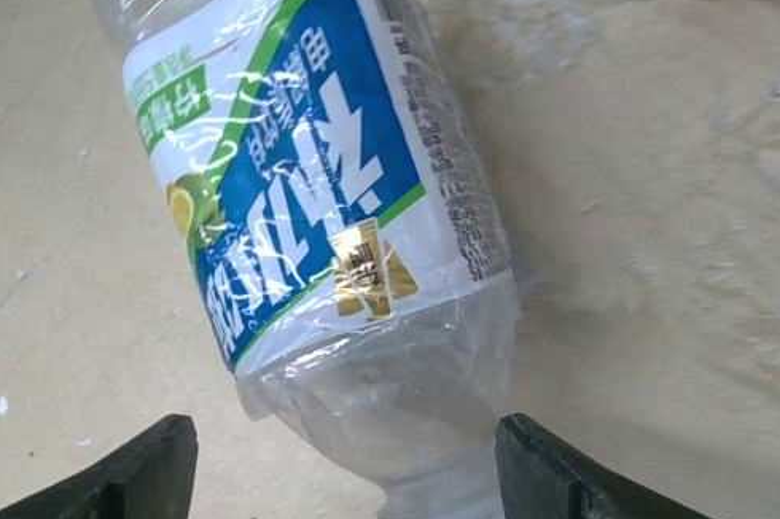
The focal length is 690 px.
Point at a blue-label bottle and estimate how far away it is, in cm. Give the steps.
Pixel: (325, 234)
Endpoints: (205, 305), (493, 199)
Apparent size = sqrt((493 - 205)^2 + (305 - 199)^2) = 307 px
Physical size: about 6.2 cm
Depth = focal length * physical size / apparent size = 690 * 6.2 / 307 = 13.9 cm
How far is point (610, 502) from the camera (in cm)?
9.4
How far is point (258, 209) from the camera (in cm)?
13.1
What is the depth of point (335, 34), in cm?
12.5
